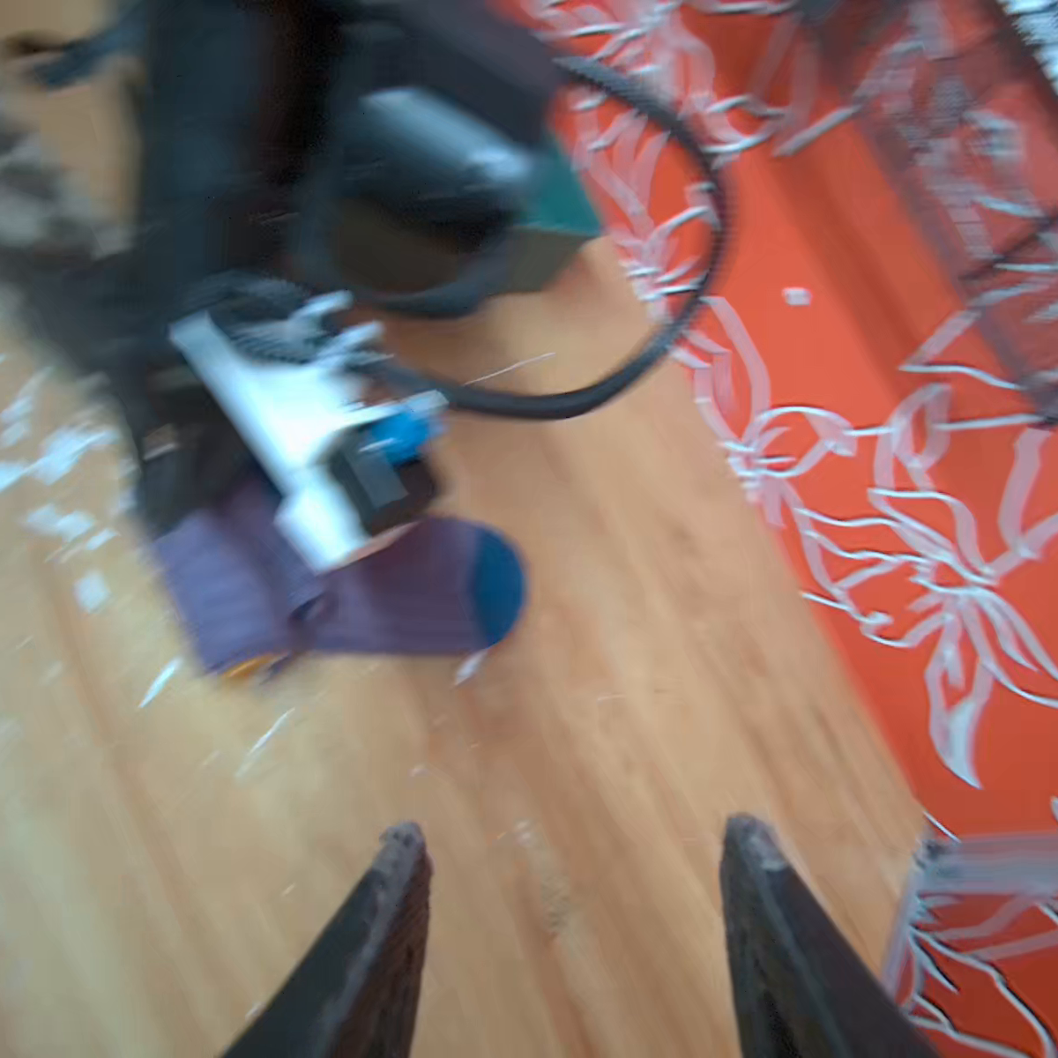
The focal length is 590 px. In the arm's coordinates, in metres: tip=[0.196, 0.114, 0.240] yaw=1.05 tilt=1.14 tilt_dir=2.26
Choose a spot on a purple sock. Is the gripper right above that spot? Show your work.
Purple sock: pixel (435, 592)
Going straight down, the gripper lands at: (244, 887)
Offset right in the picture ~ 0.068 m
Offset up in the picture ~ 0.145 m
Picture right, in the arm's axes = (cos(yaw), sin(yaw)) = (cos(1.05), sin(1.05)) = (0.498, 0.867)
Picture up, in the arm's axes = (-sin(yaw), cos(yaw)) = (-0.867, 0.498)
Move = offset right * picture right + offset up * picture up = 0.068 * (0.498, 0.867) + 0.145 * (-0.867, 0.498) = (-0.092, 0.131) m
Target = tip + move = (0.196, 0.114) + (-0.092, 0.131) = (0.104, 0.245) m
Distance to move = sqrt((-0.092)**2 + 0.131**2) = 0.160 m
Lined up (within 0.02 m)? 0.160 >= 0.02, so no
